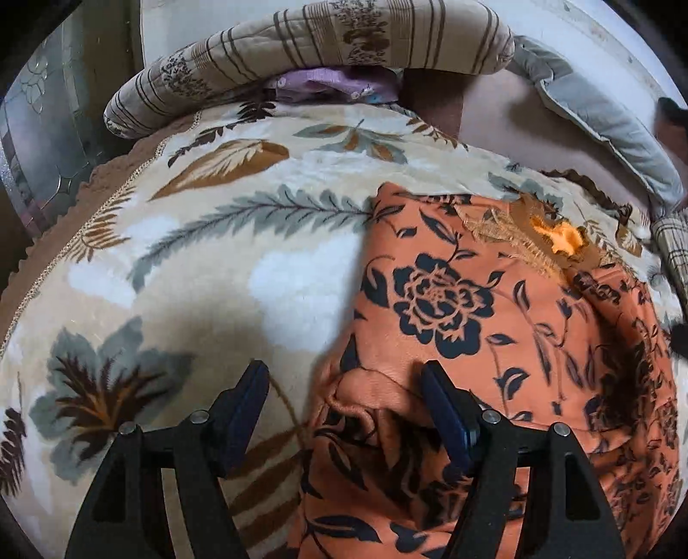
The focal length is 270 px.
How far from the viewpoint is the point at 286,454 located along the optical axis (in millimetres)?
108

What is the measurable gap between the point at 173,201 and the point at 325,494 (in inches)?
11.16

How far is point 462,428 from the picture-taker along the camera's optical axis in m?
0.070

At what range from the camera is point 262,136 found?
0.982ft

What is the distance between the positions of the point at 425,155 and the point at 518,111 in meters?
0.258

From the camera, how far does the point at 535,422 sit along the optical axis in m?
0.106

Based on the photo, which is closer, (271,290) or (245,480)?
(245,480)

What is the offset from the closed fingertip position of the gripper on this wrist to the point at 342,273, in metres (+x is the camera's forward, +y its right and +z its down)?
(0.047, 0.000, -0.050)

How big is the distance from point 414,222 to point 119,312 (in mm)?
230

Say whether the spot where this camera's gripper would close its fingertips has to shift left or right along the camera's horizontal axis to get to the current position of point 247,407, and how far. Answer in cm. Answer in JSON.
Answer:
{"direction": "left", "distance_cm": 3.3}

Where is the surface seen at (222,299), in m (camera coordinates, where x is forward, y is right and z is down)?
(0.154, -0.076, 0.002)

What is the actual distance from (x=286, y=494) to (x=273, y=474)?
1.2 cm

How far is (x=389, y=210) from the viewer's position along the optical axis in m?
0.186

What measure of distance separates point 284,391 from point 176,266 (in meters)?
0.125

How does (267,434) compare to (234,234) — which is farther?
(234,234)

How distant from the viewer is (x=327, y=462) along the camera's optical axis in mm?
96

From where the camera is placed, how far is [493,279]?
17.0 cm

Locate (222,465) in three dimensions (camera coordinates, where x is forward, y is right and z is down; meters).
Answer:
(0.057, -0.034, 0.048)

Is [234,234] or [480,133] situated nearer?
[234,234]

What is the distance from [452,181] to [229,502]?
0.352 meters

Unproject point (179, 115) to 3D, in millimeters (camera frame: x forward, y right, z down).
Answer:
(337, -308, -341)

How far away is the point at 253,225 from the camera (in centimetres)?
19.6

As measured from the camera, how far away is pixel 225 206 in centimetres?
21.2

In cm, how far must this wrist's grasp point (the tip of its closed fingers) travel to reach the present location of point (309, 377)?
2.0

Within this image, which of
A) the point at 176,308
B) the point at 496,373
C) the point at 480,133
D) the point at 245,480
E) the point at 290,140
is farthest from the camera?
the point at 480,133

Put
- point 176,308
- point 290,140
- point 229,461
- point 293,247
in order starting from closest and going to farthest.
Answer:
point 229,461 → point 176,308 → point 293,247 → point 290,140

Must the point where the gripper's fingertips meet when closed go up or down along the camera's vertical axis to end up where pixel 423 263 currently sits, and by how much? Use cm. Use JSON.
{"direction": "up", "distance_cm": 5.6}
